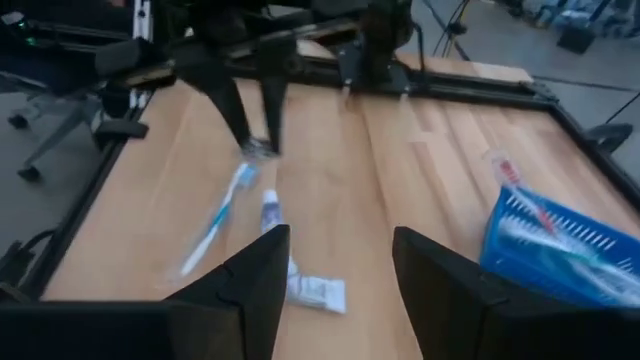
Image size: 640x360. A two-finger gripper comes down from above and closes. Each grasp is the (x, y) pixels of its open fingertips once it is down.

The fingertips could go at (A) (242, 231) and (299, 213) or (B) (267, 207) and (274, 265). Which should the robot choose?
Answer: A

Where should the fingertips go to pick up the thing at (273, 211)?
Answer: [[253, 211], [290, 214]]

